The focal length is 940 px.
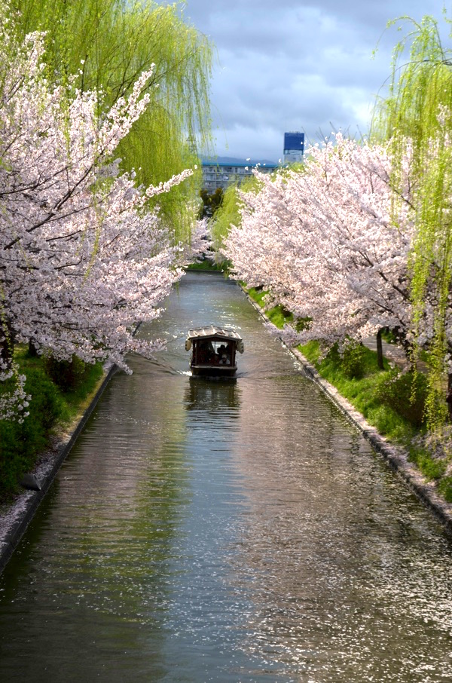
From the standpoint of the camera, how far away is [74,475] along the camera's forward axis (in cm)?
1853

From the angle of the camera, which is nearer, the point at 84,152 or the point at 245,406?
the point at 84,152

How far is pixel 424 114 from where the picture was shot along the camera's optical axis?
1457cm

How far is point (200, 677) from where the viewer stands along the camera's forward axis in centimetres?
988

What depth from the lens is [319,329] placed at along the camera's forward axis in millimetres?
28422

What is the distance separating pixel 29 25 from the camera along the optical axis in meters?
16.5

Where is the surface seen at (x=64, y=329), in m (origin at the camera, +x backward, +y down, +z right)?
(-17.67, -0.22, -3.04)

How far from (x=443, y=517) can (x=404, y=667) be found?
235 inches

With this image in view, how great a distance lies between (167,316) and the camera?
179 feet

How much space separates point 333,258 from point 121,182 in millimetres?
5374

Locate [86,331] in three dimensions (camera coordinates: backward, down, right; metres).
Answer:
(-17.80, -0.19, -2.65)

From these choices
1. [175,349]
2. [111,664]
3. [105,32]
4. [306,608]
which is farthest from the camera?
[175,349]

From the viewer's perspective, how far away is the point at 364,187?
25.5 metres

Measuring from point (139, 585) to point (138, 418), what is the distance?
41.8 ft

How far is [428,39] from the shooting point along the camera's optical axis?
14.4 m

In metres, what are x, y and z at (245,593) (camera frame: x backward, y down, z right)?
(-12.36, 3.31, 0.26)

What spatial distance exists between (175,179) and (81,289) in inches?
257

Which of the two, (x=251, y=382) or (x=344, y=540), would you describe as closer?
(x=344, y=540)

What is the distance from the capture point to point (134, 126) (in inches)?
1027

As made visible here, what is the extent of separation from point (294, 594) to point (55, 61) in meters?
10.7

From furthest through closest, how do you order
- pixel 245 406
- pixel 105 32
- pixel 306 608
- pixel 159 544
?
pixel 245 406, pixel 105 32, pixel 159 544, pixel 306 608

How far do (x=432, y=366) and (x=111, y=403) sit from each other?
1404cm

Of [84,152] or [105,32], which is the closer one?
[84,152]
